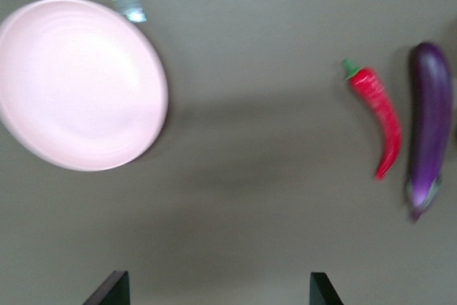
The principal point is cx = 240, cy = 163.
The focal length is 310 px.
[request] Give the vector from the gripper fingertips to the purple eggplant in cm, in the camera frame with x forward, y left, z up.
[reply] [19.6, -23.7, 16.7]
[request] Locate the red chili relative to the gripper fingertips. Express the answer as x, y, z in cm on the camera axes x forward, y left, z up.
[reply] [21.0, -16.4, 16.3]
